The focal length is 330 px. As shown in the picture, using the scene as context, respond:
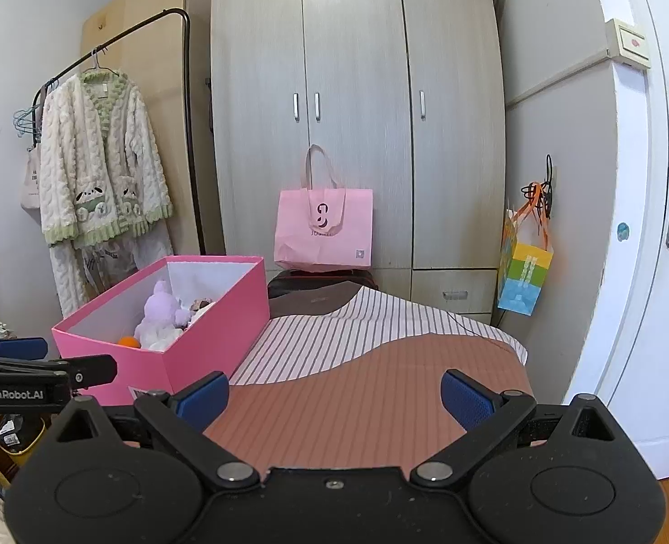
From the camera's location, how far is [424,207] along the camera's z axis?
1146 mm

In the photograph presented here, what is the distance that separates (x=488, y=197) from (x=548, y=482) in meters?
1.224

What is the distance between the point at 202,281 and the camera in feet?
1.861

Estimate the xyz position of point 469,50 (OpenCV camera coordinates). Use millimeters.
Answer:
(471, -790, 934)

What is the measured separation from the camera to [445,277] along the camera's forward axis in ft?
4.023

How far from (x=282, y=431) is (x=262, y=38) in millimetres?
1217

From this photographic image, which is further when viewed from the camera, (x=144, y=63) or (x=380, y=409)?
(x=144, y=63)

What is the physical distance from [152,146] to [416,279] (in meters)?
1.151

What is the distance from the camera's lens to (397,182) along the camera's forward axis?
3.687 feet

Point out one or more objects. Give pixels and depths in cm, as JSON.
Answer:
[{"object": "purple plush", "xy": [160, 311], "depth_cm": 44.3}, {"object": "box", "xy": [203, 340], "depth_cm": 34.8}]

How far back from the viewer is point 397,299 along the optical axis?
0.659 meters

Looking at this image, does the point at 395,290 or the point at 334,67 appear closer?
the point at 334,67

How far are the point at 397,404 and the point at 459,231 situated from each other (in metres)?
0.935

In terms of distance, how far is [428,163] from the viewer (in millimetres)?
1092

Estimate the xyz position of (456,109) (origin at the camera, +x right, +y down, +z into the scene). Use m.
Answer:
(0.416, -0.567, 1.018)

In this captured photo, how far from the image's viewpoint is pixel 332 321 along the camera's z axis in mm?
557

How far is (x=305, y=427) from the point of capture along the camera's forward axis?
0.333 meters

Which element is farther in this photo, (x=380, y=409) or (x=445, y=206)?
(x=445, y=206)
